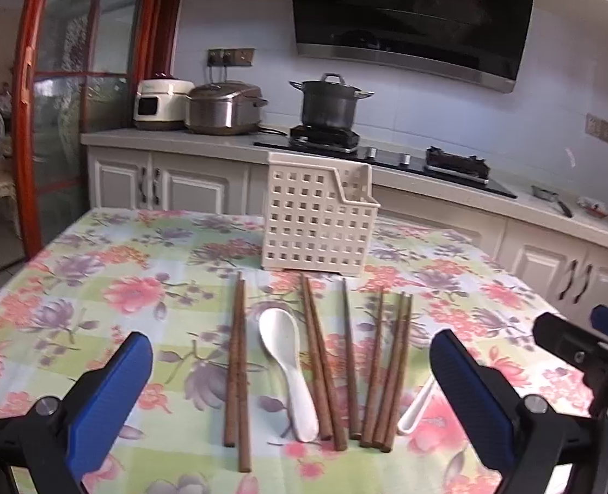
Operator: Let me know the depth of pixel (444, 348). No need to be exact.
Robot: That's 10cm.
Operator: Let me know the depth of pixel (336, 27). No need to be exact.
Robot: That's 110cm.
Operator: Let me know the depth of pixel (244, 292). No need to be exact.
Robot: That's 39cm.
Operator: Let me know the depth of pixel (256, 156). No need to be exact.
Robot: That's 91cm.
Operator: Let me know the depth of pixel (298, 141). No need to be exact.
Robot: That's 109cm.
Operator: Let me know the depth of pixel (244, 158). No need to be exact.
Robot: That's 92cm.
